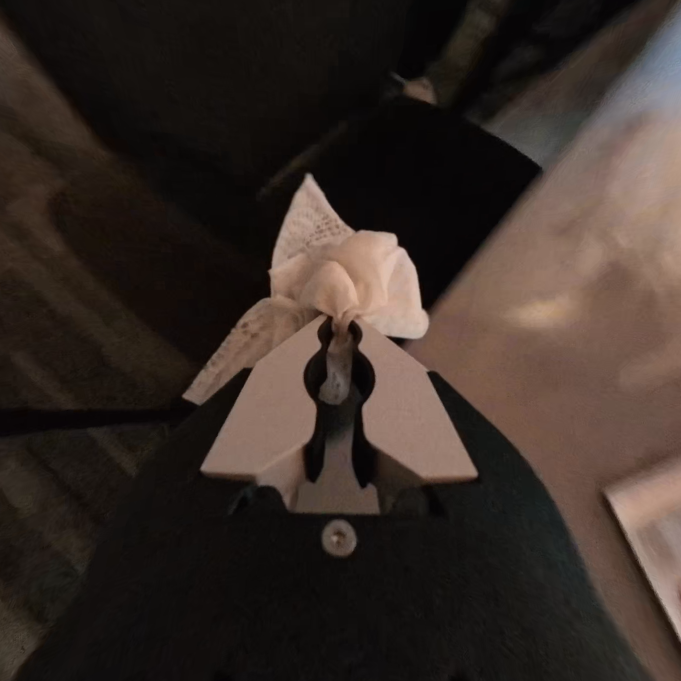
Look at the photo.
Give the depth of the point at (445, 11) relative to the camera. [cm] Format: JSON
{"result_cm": 84}
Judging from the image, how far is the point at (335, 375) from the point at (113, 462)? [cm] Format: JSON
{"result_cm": 104}
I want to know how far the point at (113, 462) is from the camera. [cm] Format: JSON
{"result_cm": 85}
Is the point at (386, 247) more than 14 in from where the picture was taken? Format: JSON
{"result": false}
